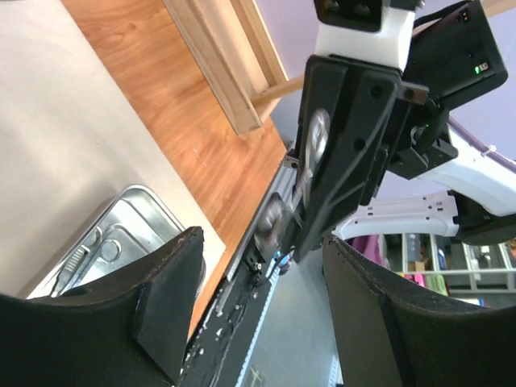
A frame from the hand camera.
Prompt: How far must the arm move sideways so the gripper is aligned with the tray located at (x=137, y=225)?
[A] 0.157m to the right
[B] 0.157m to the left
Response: [B]

